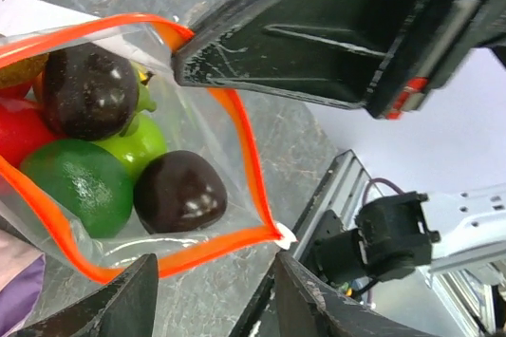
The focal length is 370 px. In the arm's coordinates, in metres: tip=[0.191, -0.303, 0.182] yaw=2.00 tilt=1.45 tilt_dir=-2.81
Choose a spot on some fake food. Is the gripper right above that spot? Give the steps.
Fake food: pixel (85, 180)
Where the gripper would land: (68, 335)
Gap right in the picture ≈ -0.039 m (measured in the arm's xy plane; from this camera angle, the point appears right of the landing spot)
Gap up in the picture ≈ 0.060 m
Picture right, in the arm's axes = (cos(yaw), sin(yaw)) = (cos(2.00), sin(2.00)) = (-0.416, 0.909)
Picture up, in the arm's axes = (-sin(yaw), cos(yaw)) = (-0.909, -0.416)
Move = gap right × picture right + gap up × picture up = -0.039 × (-0.416, 0.909) + 0.060 × (-0.909, -0.416) = (-0.038, -0.060) m
New position = tip + move = (0.191, -0.303) + (-0.038, -0.060) = (0.153, -0.363) m
Length of the move = √((-0.038)² + (-0.060)²) = 0.071 m
Lined up (within 0.02 m)? 0.071 ≥ 0.02, so no
